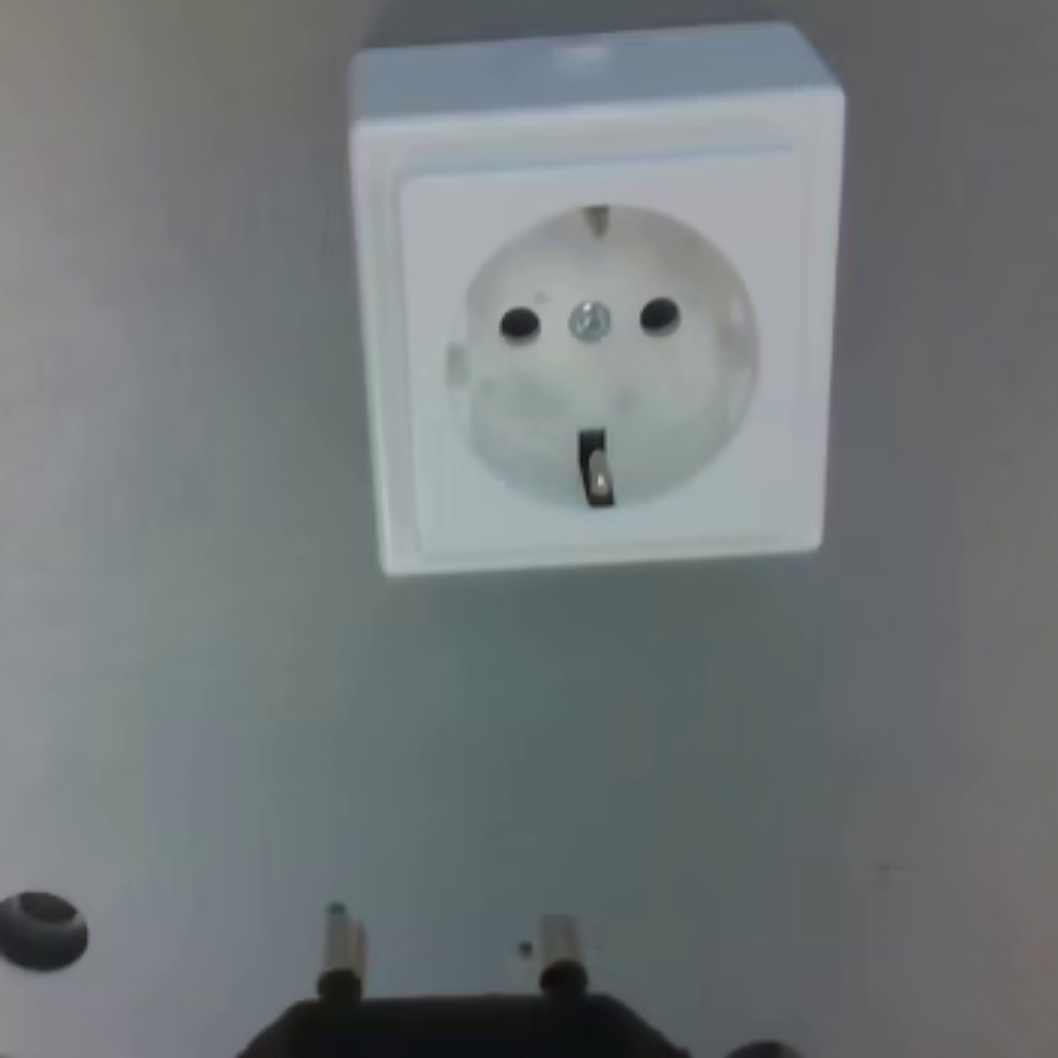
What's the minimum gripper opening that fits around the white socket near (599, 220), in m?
Something like 0.059 metres.
